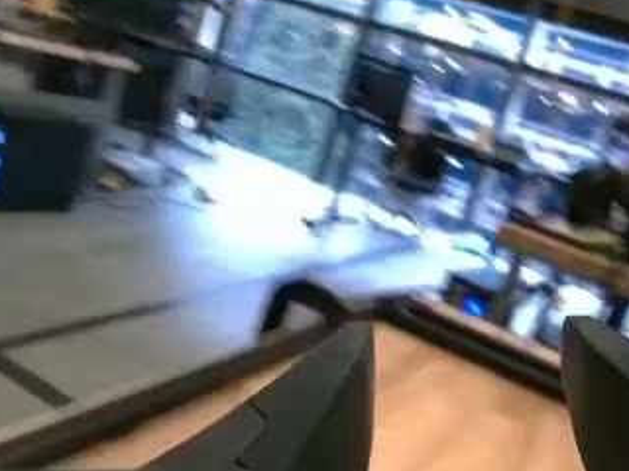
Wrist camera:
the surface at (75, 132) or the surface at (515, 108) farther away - the surface at (515, 108)
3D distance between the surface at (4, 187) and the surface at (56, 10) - 97 cm
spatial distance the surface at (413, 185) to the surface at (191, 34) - 181 cm
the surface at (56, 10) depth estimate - 348 cm
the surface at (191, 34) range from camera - 418 cm
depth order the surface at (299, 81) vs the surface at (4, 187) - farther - the surface at (299, 81)
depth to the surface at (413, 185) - 463 cm
